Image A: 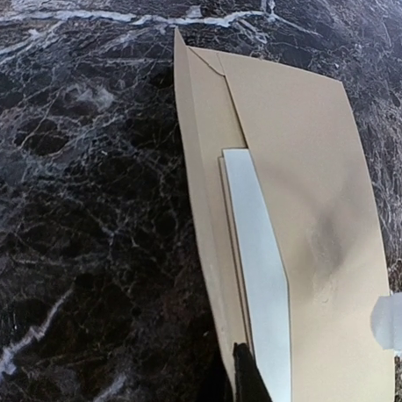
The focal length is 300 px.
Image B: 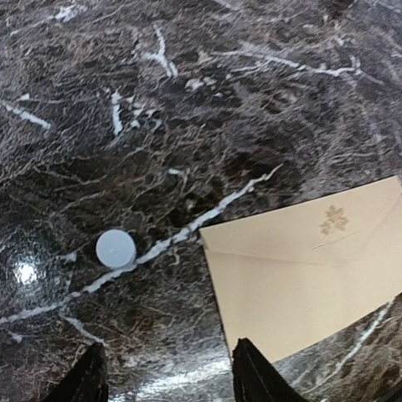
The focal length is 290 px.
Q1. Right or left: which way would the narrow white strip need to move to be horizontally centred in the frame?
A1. right

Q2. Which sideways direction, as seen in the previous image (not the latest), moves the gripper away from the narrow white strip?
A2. left

